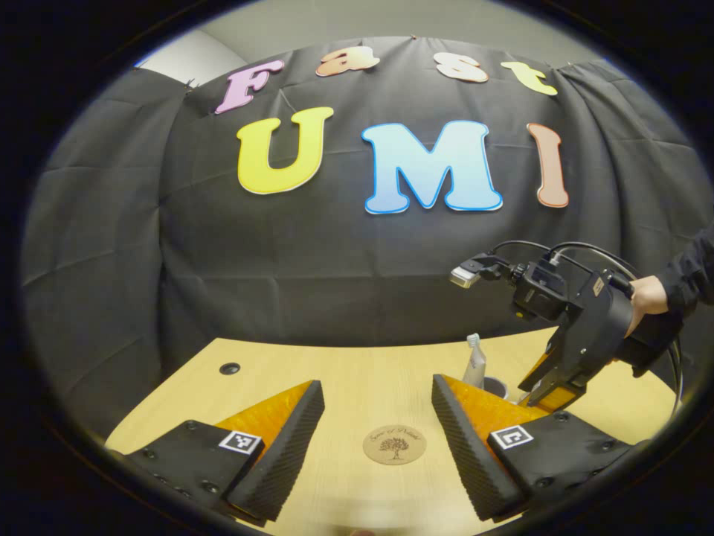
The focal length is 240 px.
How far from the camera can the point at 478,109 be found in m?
0.543

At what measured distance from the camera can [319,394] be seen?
0.129 m

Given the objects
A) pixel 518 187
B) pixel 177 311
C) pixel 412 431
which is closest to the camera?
pixel 412 431

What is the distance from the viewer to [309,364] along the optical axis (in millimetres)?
550

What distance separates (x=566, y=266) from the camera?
615 millimetres

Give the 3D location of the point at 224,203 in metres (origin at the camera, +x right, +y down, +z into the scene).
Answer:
(-0.453, -0.246, 0.681)

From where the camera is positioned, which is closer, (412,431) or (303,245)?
(412,431)

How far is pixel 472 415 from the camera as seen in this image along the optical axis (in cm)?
8.1

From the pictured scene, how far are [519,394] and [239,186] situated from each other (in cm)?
102.6

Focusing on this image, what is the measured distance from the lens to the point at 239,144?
64.9 cm

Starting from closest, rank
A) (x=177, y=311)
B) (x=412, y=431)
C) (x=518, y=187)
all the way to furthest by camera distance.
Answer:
(x=412, y=431)
(x=518, y=187)
(x=177, y=311)

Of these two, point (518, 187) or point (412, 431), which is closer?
point (412, 431)

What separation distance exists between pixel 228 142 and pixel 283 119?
8.70 inches

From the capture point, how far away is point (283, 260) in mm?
699

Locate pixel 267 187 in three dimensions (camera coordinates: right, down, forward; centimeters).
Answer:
(-28.8, -28.9, 67.1)

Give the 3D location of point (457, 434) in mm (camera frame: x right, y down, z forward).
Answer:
(43, 86, 74)

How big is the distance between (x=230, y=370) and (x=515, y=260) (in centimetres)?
90.0

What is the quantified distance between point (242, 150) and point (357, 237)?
21.37 inches

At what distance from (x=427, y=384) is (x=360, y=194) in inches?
23.53

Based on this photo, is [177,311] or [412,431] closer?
[412,431]

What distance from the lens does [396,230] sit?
66.0cm

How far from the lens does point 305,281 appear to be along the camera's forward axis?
0.704 meters

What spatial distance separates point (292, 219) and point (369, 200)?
0.779 ft
